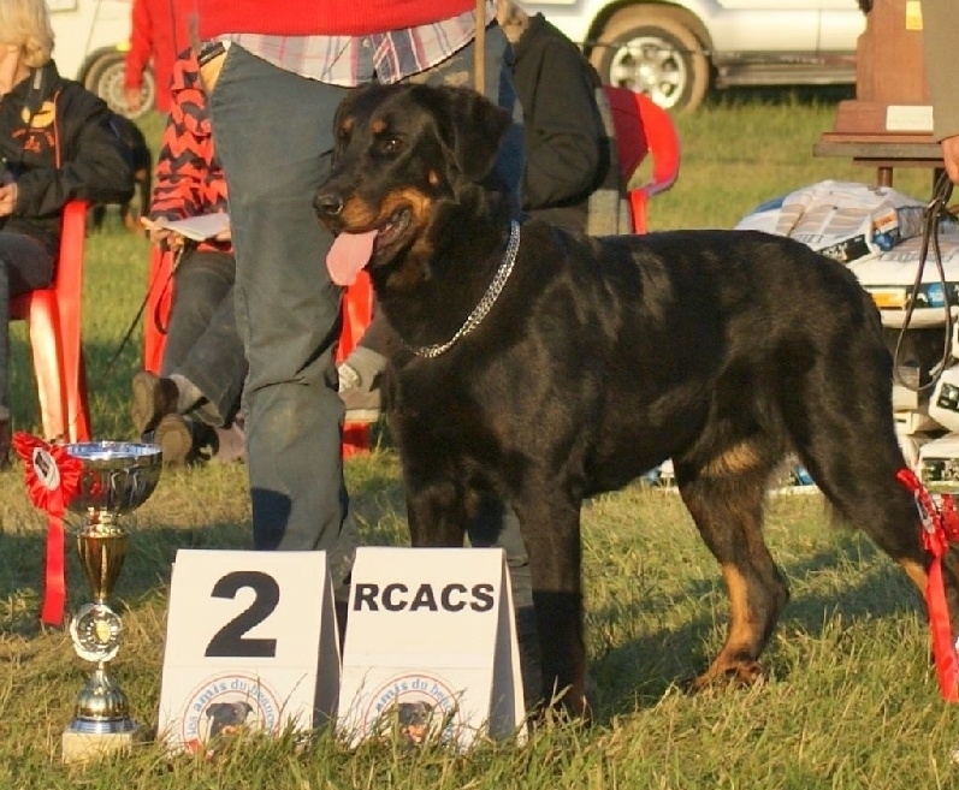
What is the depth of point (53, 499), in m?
7.648
